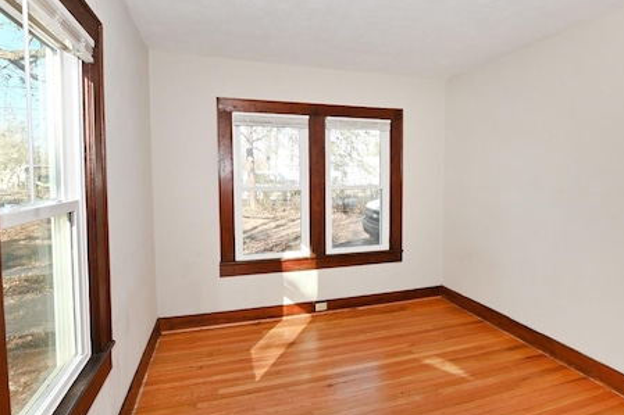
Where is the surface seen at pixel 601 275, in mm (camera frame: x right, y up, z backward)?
(1932, -448, -2197)

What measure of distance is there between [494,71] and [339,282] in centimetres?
247

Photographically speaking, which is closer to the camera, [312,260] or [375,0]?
[375,0]

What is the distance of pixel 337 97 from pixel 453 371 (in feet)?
8.33

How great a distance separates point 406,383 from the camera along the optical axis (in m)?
2.29

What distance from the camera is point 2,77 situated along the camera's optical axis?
1056 millimetres

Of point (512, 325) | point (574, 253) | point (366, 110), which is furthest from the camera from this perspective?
point (366, 110)

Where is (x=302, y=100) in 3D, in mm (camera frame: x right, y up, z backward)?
(-78, 1032, -3266)

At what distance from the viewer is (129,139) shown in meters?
2.25

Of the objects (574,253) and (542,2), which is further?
(574,253)

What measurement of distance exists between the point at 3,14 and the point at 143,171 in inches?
66.3

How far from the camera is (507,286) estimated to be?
2949mm

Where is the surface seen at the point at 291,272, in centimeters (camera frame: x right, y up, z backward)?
(-18, -62, -340)

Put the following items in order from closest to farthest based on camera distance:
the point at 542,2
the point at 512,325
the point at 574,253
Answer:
1. the point at 542,2
2. the point at 574,253
3. the point at 512,325

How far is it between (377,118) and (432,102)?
692 millimetres

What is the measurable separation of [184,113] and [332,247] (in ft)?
6.19

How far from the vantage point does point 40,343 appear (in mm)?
1347

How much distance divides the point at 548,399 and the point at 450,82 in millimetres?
2918

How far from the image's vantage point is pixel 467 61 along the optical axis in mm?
3041

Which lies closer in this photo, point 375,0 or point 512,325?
point 375,0

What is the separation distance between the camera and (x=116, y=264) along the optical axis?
6.25 feet

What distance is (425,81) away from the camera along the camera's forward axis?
141 inches

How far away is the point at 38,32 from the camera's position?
1.22 meters
